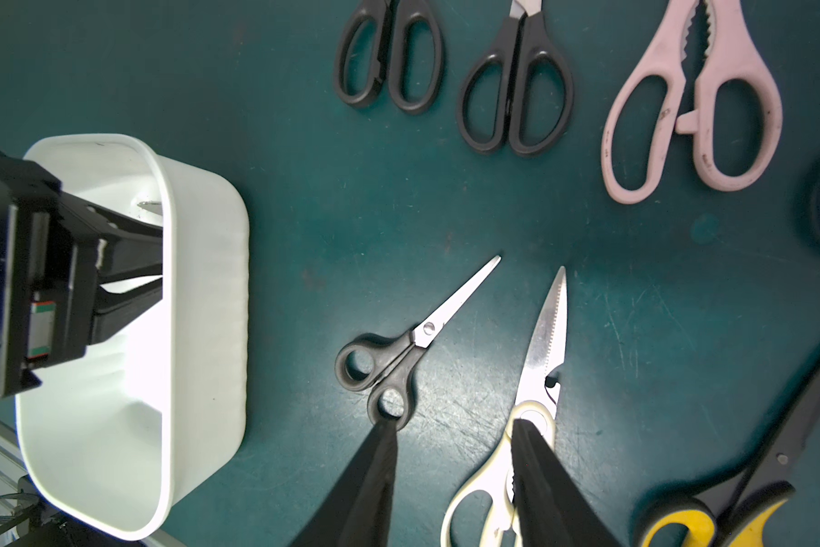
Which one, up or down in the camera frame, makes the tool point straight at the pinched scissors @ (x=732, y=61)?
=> up
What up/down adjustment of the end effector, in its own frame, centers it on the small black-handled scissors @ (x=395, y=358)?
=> down 56 mm
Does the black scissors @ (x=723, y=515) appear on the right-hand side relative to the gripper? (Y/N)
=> Y
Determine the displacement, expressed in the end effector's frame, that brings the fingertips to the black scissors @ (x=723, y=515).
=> right 145 mm, down 91 mm and forward 29 mm
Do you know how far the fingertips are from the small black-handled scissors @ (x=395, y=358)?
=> 121 mm
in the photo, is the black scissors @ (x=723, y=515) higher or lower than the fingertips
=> lower
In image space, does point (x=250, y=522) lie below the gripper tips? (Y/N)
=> Y
